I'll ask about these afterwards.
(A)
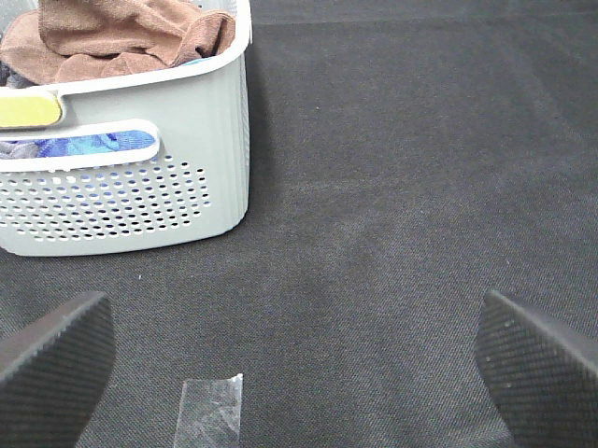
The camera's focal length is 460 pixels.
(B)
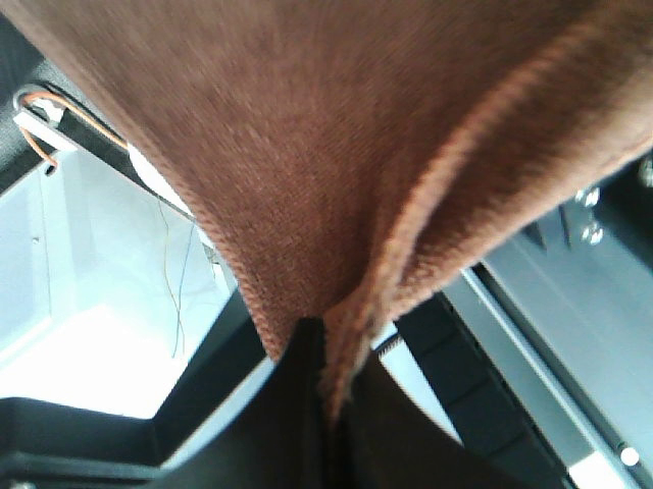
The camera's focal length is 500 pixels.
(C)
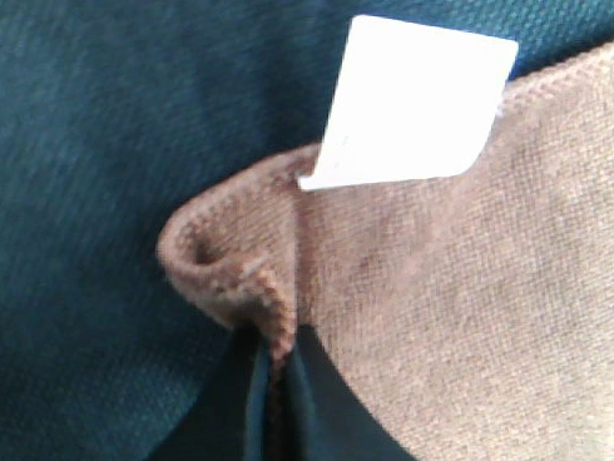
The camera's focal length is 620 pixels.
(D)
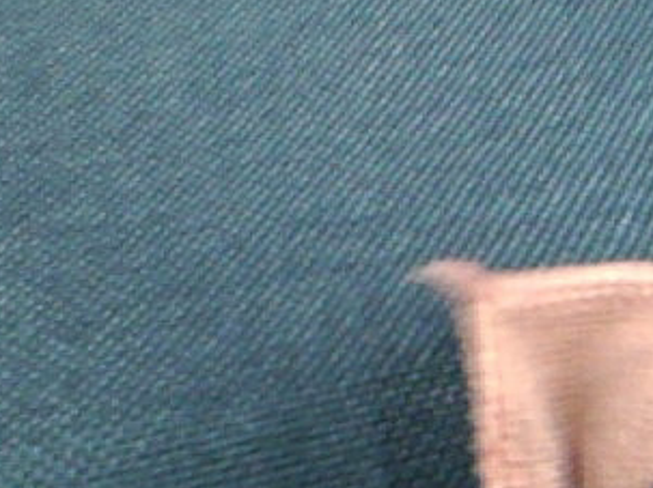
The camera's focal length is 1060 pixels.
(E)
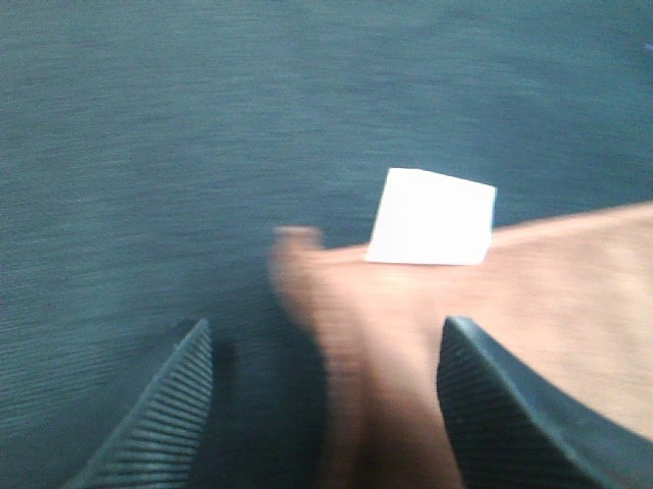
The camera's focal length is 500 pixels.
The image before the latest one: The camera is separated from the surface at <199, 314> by 16.0 cm.
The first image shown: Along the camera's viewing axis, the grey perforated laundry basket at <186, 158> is 35.0 cm out.
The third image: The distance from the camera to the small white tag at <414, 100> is 11.4 cm.
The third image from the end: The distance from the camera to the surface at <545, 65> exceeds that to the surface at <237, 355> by 2.4 cm.
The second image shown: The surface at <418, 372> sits 34.1 cm from the camera.
